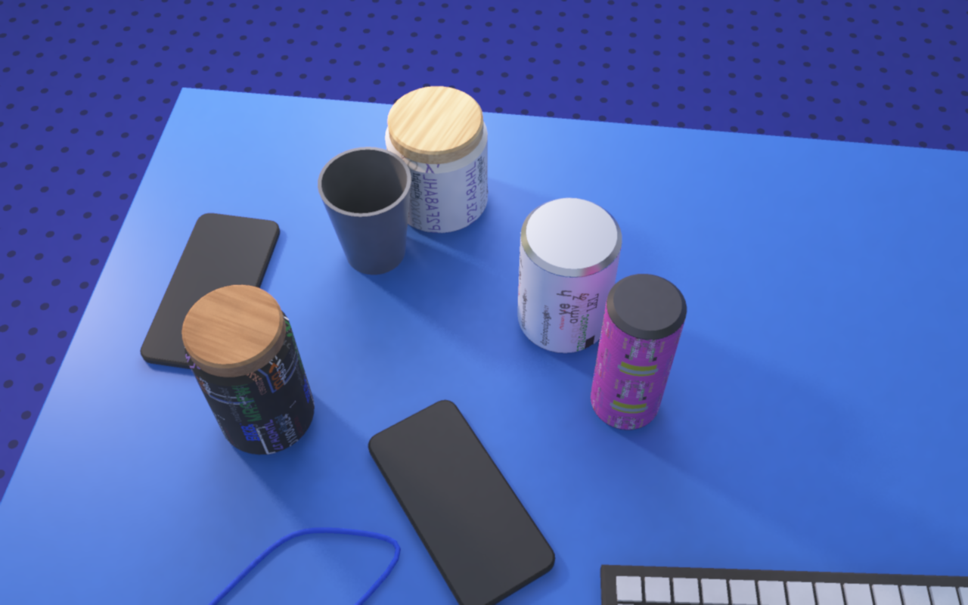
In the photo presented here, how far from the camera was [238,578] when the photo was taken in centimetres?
66.1

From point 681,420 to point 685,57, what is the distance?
55.05 inches

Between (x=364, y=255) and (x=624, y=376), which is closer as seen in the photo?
(x=624, y=376)

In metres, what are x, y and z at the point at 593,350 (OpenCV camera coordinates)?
(0.088, 0.038, 0.770)

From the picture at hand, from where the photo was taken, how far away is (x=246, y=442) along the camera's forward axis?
69.8 centimetres

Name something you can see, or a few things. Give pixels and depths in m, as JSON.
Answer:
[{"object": "cup", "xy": [367, 193], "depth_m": 0.809}]

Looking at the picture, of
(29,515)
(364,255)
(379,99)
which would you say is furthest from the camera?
(379,99)

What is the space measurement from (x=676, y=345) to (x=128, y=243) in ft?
1.587

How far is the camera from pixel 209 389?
642 millimetres

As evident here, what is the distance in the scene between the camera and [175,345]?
0.766 m

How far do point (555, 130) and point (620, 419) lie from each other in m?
0.321

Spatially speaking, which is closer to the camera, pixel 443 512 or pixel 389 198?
pixel 443 512

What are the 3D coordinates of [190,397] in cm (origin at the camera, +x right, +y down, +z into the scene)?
(-22.9, 7.4, 74.8)

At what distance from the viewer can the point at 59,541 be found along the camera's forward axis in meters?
0.681

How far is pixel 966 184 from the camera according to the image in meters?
0.869

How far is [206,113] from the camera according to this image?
0.928 m

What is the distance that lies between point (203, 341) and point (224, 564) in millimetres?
164

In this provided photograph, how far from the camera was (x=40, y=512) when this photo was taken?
2.277 feet
